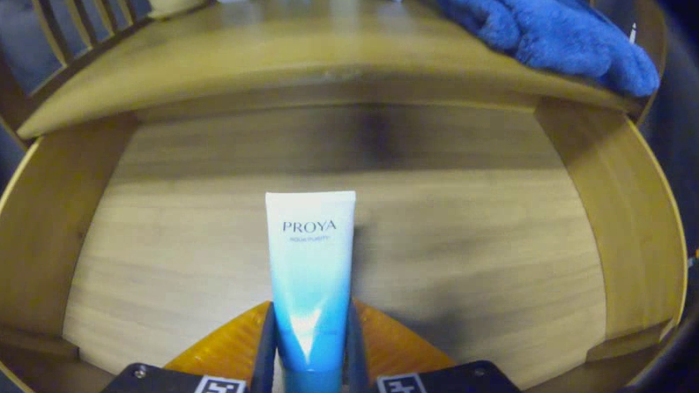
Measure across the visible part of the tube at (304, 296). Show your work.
Real size ≈ 3.5 cm
Endpoints: (272, 296), (349, 296)
Apparent size = 349 - 272 = 77 px
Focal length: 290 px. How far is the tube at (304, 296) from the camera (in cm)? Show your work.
Distance = focal length · real size / apparent size = 290 · 3.5 / 77 = 13.2 cm
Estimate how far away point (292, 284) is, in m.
0.122
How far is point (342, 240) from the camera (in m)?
0.122
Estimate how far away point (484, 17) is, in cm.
11.8
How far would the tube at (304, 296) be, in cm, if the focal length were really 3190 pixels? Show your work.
Distance = focal length · real size / apparent size = 3190 · 3.5 / 77 = 145.0 cm
